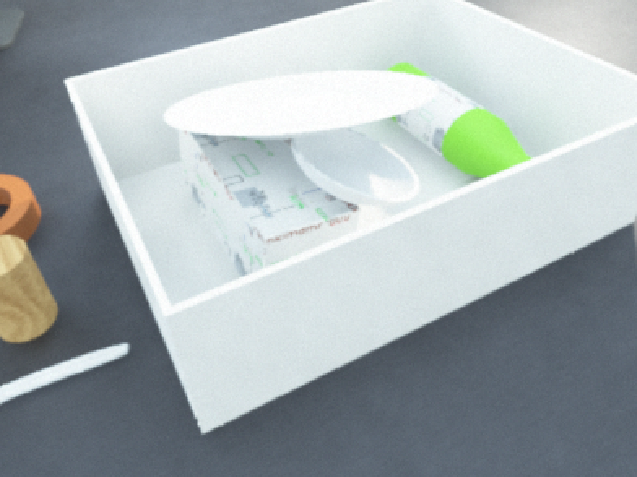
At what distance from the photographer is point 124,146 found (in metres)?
0.525

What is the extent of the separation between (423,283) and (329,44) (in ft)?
1.031

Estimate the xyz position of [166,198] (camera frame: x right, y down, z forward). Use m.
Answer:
(-0.149, -0.039, 0.523)

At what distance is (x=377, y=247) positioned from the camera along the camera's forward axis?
326mm

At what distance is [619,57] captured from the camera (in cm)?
71.9

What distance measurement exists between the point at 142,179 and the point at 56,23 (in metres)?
0.515

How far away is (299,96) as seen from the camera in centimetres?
49.0

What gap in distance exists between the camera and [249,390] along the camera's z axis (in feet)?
1.150

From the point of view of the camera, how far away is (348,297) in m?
0.343

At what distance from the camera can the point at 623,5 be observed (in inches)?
33.23

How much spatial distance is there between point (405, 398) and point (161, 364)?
172 millimetres

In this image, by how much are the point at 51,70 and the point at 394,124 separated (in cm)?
49.7

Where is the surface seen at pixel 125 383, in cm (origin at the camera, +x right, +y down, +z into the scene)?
(-13.6, 10.2, 38.0)

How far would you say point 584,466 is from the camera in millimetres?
340

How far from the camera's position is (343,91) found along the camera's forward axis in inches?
19.05

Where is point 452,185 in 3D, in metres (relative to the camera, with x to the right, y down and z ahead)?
(0.127, -0.051, 0.529)
